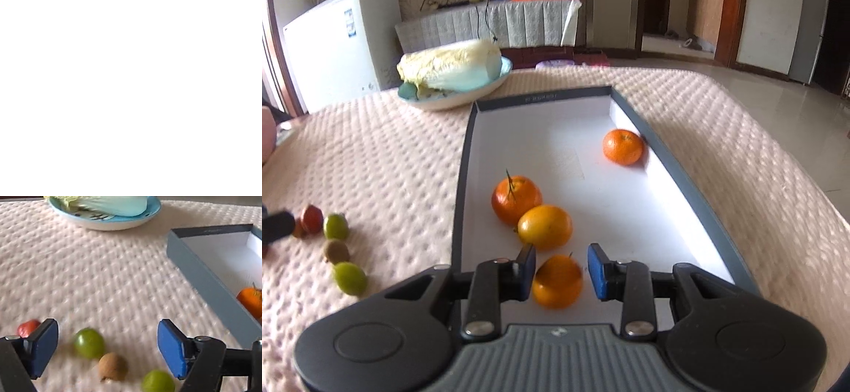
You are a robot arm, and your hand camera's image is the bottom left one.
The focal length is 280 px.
required jaw opening for the green fruit @ (89,343):
2.9 centimetres
lens-to-green fruit @ (89,343) distance:
23.3 centimetres
